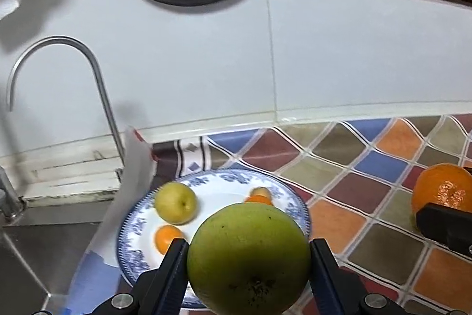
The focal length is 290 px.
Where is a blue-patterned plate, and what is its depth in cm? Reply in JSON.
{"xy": [218, 189], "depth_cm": 38.2}
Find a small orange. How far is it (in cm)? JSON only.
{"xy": [159, 241], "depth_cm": 28.2}
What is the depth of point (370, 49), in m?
0.40
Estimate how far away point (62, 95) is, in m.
0.40
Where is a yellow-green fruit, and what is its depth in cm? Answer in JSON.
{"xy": [250, 254], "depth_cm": 9.7}
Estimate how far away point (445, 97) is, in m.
0.45
